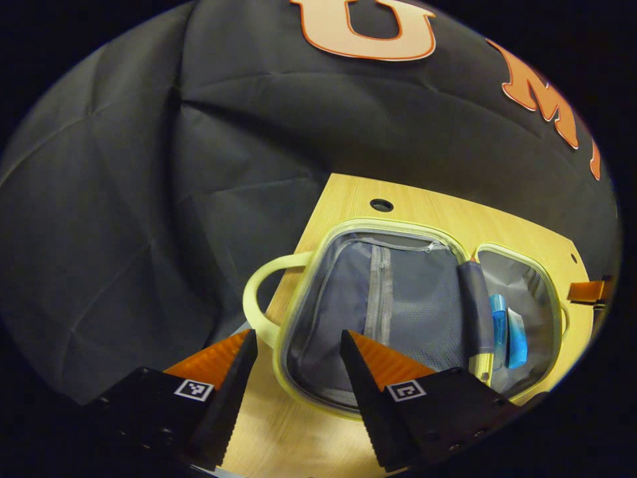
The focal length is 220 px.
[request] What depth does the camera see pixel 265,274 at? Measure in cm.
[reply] About 27.8cm
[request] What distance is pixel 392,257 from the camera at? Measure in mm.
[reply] About 331mm
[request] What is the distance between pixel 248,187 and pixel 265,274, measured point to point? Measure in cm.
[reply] About 43.9cm
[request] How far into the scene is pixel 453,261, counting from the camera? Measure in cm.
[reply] About 29.7cm
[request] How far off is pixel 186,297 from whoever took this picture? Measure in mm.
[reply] About 589mm
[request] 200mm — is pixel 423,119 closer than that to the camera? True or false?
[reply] False
